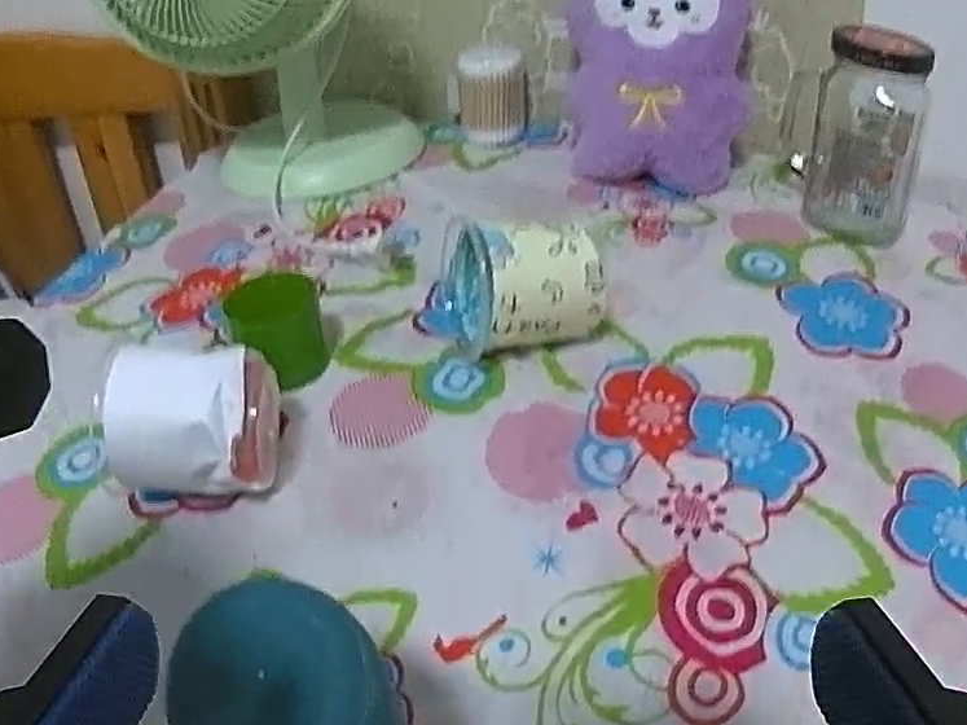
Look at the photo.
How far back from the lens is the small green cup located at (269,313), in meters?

0.419 meters

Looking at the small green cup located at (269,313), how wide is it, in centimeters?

4.6 centimeters

